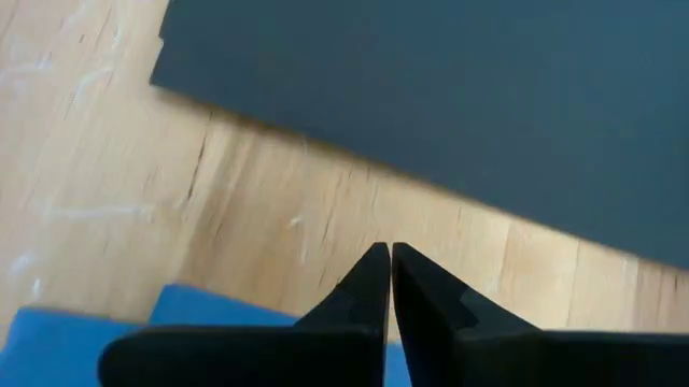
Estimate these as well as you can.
Operator: Which object lies further away from the lens, pixel (415, 94) or pixel (209, 214)?
Robot: Pixel (415, 94)
Operator: From the camera, how far is pixel (96, 118)?
Robot: 11.8 centimetres
Operator: From this vantage point, how far off is pixel (488, 304)?
Robot: 6.6 centimetres
